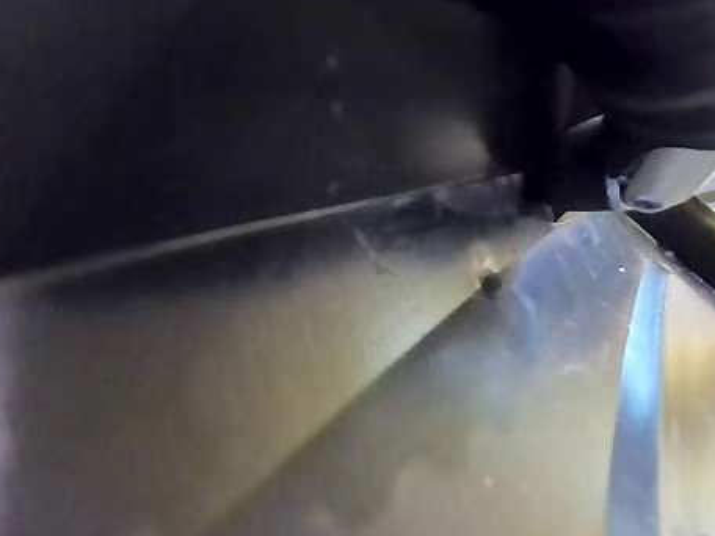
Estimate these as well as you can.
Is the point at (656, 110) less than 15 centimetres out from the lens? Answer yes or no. Yes
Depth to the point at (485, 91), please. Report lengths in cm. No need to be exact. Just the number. 8
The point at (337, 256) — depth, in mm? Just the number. 68
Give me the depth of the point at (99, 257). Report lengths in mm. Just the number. 47
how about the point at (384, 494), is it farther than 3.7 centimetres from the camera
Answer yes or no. Yes
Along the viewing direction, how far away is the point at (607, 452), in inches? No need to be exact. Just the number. 4
